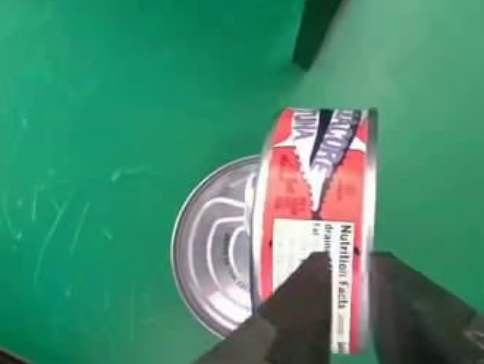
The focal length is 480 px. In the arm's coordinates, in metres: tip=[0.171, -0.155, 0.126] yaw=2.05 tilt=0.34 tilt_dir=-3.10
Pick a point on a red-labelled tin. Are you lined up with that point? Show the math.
Red-labelled tin: pixel (326, 215)
Going straight down, the gripper lands at: (337, 258)
Error right in the image: about -0.003 m
Error up in the image: about 0.012 m
Image right, in the arm's axes = (cos(yaw), sin(yaw)) = (cos(2.05), sin(2.05)) = (-0.461, 0.887)
Image up, in the arm's axes = (-sin(yaw), cos(yaw)) = (-0.887, -0.461)
Move = error right * image right + error up * image up = -0.003 * (-0.461, 0.887) + 0.012 * (-0.887, -0.461) = (-0.009, -0.008) m
Goal = tip + move = (0.171, -0.155) + (-0.009, -0.008) = (0.162, -0.163) m
Length of the move = sqrt((-0.009)^2 + (-0.008)^2) = 0.012 m
Lined up (within 0.02 m)? 0.012 < 0.02, so yes
